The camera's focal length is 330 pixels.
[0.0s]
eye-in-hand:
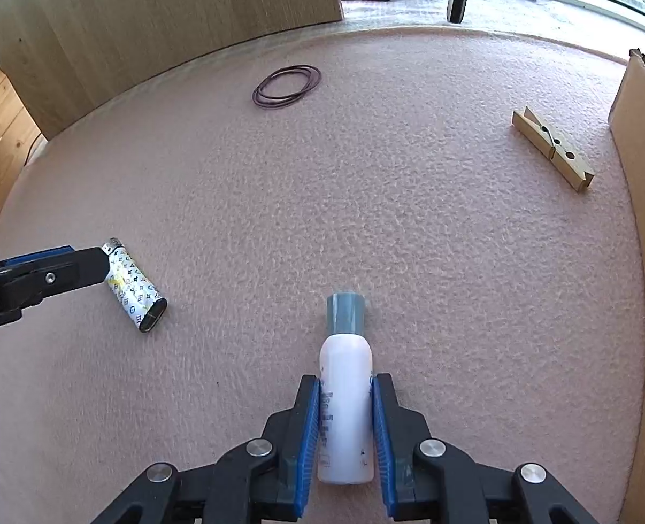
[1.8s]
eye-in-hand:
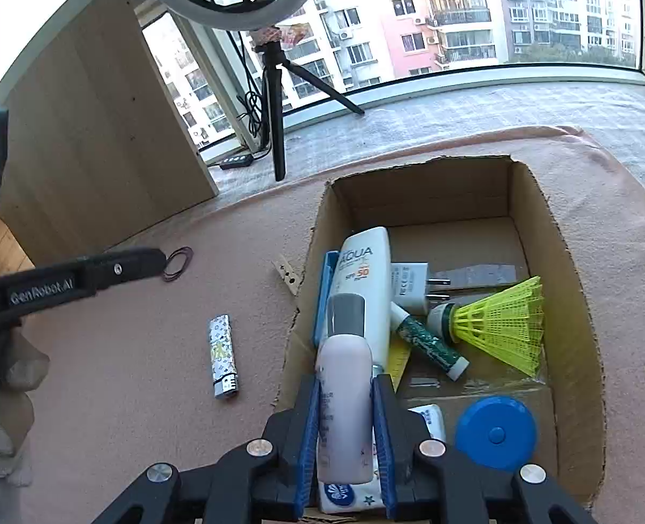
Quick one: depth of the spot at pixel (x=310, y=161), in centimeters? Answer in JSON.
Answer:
{"result_cm": 45.2}
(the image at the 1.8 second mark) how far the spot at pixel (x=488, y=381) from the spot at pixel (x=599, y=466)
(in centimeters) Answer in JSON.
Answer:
{"result_cm": 9.7}
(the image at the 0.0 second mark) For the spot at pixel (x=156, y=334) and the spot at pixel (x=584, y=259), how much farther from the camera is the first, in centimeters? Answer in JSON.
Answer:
{"result_cm": 4.0}
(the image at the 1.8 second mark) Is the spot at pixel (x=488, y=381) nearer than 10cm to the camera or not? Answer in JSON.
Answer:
{"result": false}
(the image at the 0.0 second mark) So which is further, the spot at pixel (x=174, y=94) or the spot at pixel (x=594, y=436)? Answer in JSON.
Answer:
{"result": "spot at pixel (x=174, y=94)"}
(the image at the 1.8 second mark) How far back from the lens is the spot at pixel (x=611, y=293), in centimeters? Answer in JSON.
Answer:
{"result_cm": 18.4}
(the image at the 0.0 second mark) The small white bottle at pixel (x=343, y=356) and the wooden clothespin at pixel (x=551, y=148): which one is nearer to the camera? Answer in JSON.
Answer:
{"result": "small white bottle"}
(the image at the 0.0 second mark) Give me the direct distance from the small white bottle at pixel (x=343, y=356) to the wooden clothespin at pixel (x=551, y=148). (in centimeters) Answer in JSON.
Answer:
{"result_cm": 15.0}
